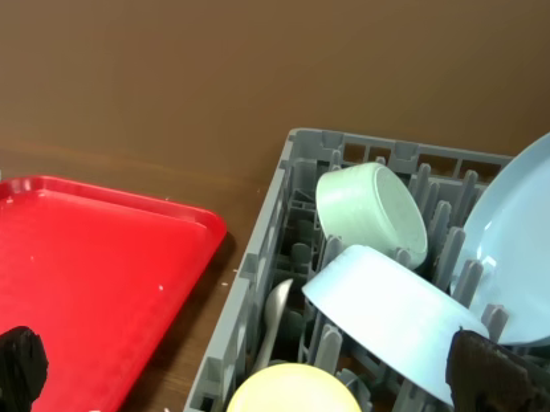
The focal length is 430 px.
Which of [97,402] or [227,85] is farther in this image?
[227,85]

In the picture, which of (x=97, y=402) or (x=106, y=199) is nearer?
(x=97, y=402)

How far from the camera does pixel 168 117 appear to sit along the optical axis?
0.618 metres

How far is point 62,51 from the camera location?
0.599 meters

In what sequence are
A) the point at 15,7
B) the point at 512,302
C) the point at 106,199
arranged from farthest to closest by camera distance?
the point at 15,7, the point at 106,199, the point at 512,302

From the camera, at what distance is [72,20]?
1.896 ft

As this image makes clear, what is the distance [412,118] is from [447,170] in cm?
8.1

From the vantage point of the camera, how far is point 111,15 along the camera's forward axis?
0.566 metres

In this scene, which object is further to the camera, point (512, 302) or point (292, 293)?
point (292, 293)

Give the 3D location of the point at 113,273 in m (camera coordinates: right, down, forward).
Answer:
(-0.155, 0.065, 0.404)

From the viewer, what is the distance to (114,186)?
57.5 cm

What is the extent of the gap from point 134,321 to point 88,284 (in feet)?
0.228

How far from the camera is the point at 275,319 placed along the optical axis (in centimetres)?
33.2

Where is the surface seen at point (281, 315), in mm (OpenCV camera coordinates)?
(5, 85, 339)

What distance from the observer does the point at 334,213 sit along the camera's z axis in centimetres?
35.7

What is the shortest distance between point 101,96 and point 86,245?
0.280 metres

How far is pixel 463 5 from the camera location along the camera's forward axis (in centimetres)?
50.3

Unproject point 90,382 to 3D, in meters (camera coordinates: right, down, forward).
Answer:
(-0.129, 0.124, 0.296)

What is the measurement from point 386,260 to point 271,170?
386mm

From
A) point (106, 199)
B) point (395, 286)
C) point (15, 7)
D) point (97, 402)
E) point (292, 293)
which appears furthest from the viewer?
point (15, 7)

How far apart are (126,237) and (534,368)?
43.8 centimetres

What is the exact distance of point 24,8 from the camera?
58.0 centimetres

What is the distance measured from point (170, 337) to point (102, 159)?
40.0 cm
